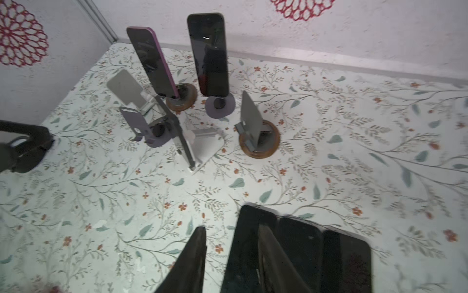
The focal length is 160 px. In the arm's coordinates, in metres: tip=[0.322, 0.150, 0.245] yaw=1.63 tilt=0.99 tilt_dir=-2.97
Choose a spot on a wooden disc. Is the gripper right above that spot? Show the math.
Wooden disc: pixel (257, 155)
Going straight down, the gripper lands at: (252, 238)
Offset right in the picture ~ 0.021 m
Offset up in the picture ~ 0.149 m
Picture right, in the arm's axes = (cos(yaw), sin(yaw)) = (cos(1.63), sin(1.63)) = (-0.059, 0.998)
Picture up, in the arm's axes = (-sin(yaw), cos(yaw)) = (-0.998, -0.059)
Move = offset right * picture right + offset up * picture up = 0.021 * (-0.059, 0.998) + 0.149 * (-0.998, -0.059) = (-0.150, 0.012) m
New position = tip + move = (0.322, 0.150) + (-0.150, 0.012) = (0.172, 0.162) m
Distance to move = sqrt((-0.150)**2 + 0.012**2) = 0.150 m
Lined up (within 0.02 m)? 0.150 >= 0.02, so no
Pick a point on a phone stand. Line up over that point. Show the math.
Phone stand: pixel (220, 106)
Going straight down, the gripper lands at: (252, 238)
Offset right in the picture ~ -0.065 m
Offset up in the picture ~ 0.284 m
Picture right, in the arm's axes = (cos(yaw), sin(yaw)) = (cos(1.63), sin(1.63)) = (-0.059, 0.998)
Picture up, in the arm's axes = (-sin(yaw), cos(yaw)) = (-0.998, -0.059)
Move = offset right * picture right + offset up * picture up = -0.065 * (-0.059, 0.998) + 0.284 * (-0.998, -0.059) = (-0.280, -0.082) m
New position = tip + move = (0.322, 0.150) + (-0.280, -0.082) = (0.042, 0.068) m
Distance to move = sqrt((-0.280)**2 + (-0.082)**2) = 0.292 m
Lined up before the move (within 0.02 m)? 0.292 >= 0.02, so no
